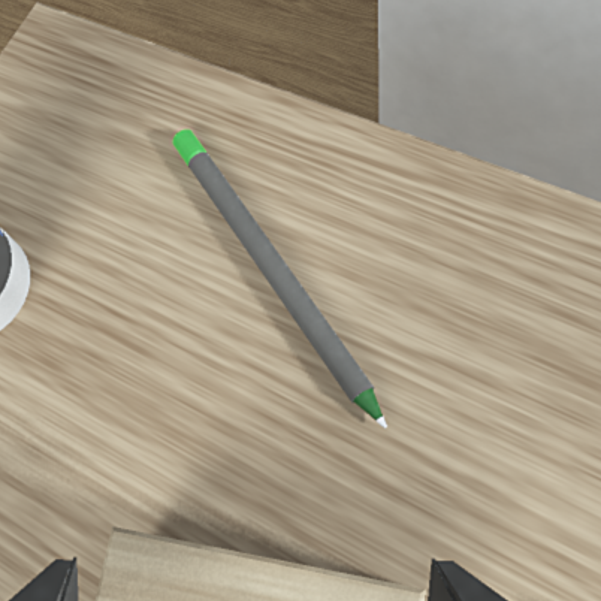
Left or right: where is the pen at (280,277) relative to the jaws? For the pen at (280,277), it's right.
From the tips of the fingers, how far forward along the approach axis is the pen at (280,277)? The pen at (280,277): 10.6cm.
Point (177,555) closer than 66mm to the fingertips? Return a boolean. True
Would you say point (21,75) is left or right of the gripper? For point (21,75), it's left.
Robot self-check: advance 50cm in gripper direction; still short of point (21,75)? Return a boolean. False
